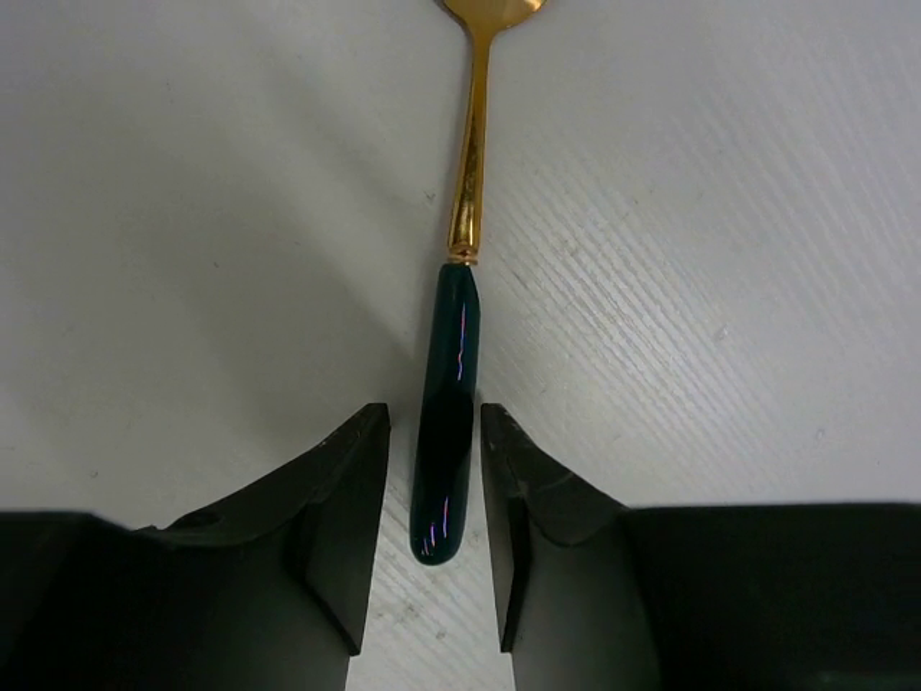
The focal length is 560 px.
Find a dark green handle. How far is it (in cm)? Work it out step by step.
Position in the image: (446, 425)
Endpoints: (433, 562), (463, 265)
Apparent size = √((463 − 433)² + (562 − 265)²) = 299 px
Real size ≈ 8.0 cm
Depth = focal length × real size ÷ apparent size = 560 × 8.0 ÷ 299 = 15.0 cm
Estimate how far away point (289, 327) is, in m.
0.145
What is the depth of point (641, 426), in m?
0.165
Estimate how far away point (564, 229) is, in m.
0.148
